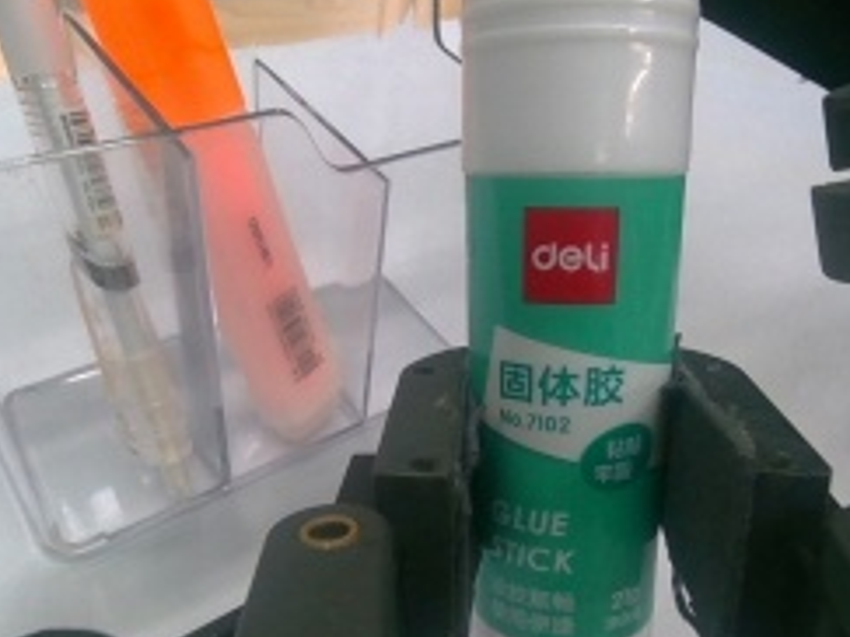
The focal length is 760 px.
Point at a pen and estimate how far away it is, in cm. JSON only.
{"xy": [36, 85], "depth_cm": 14.4}
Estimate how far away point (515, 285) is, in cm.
9.0
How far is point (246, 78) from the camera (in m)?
0.186
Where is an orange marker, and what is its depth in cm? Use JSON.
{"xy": [155, 19], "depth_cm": 14.7}
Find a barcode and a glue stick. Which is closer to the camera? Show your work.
Barcode: at (288, 306), depth ≈ 16.3 cm
Glue stick: at (582, 47), depth ≈ 8.0 cm
Compare the depths: 8.0 < 16.3
Closer to the camera: glue stick
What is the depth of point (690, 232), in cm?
32.2
